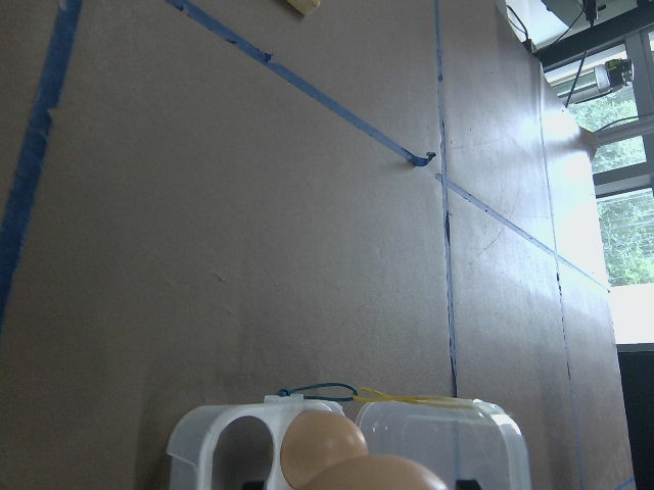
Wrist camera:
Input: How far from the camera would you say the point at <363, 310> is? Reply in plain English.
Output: 372 millimeters from the camera.
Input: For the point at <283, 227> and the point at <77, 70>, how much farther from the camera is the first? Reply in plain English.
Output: The point at <283, 227> is 91 millimeters farther back.
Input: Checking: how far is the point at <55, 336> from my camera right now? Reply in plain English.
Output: Somewhere near 201 millimeters.
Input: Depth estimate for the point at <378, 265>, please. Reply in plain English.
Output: Close to 400 millimeters.
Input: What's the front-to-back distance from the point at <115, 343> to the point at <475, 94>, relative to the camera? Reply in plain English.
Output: I'd say 443 millimeters.
